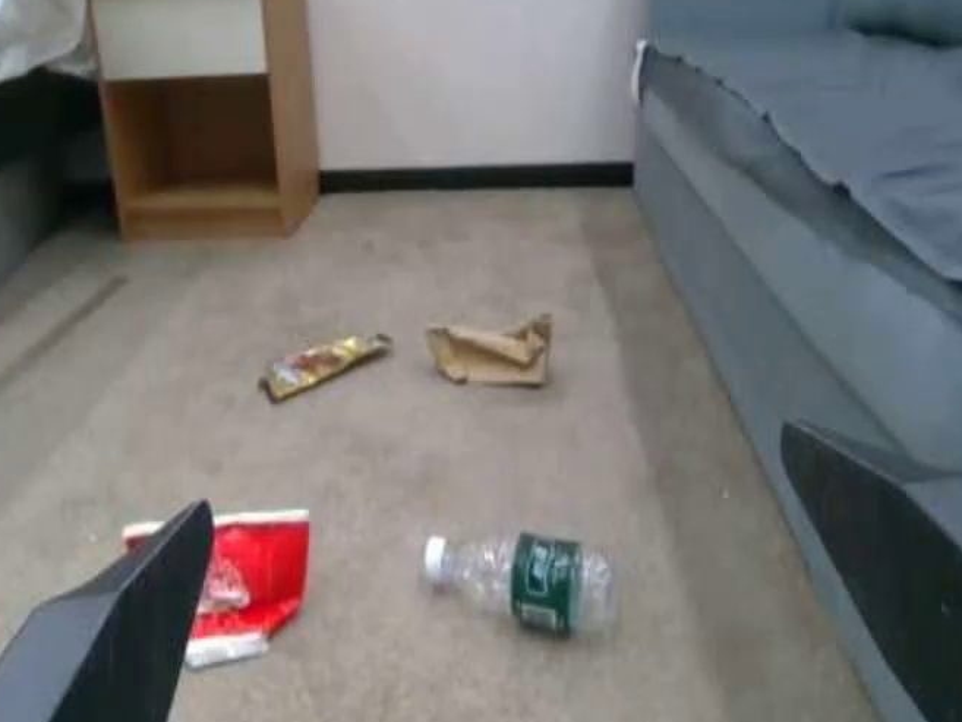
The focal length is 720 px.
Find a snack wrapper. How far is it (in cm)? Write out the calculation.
Pixel: (296, 374)
Endpoints: (263, 387), (385, 337)
Apparent span = sqrt((385 - 263)^2 + (387 - 337)^2) = 132 px
Actual span ≈ 19.6 cm
Distance from the camera = focal length * actual span / apparent span = 720 * 19.6 / 132 = 106.9 cm
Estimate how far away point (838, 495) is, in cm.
11.6
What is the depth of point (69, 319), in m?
1.273
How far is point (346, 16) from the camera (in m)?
1.757
